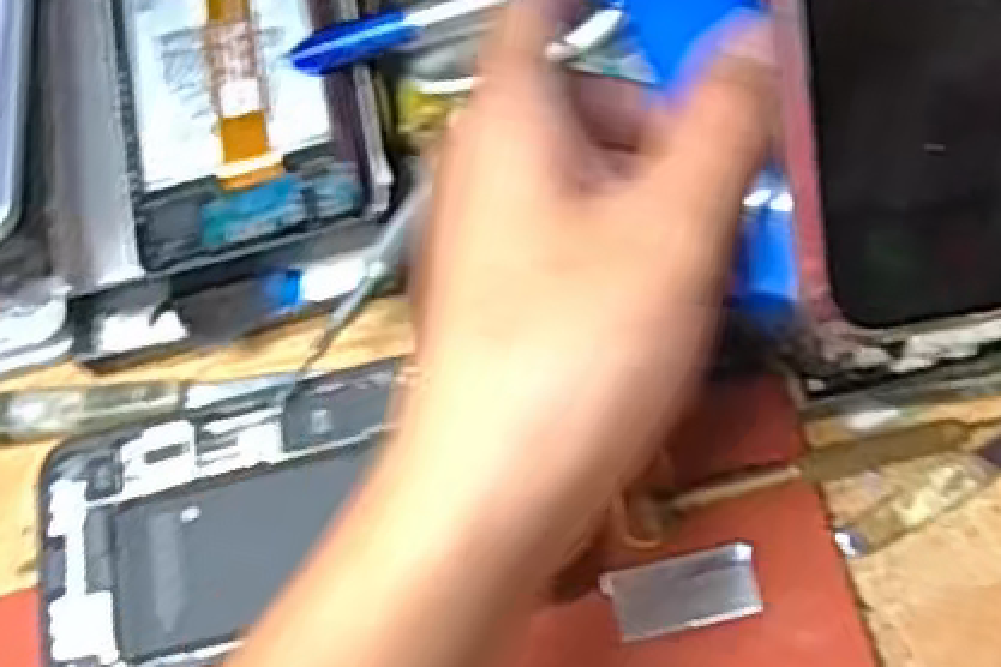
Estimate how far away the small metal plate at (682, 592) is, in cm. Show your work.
Endpoints: (610, 610), (757, 575)
Real size ≈ 4.0 cm
Size in the image = √((757 - 610)² + (610 - 575)²) = 151 px
Focal length ≈ 1390 px
Distance = focal length × real size / size in the image = 1390 × 4.0 / 151 = 36.8 cm
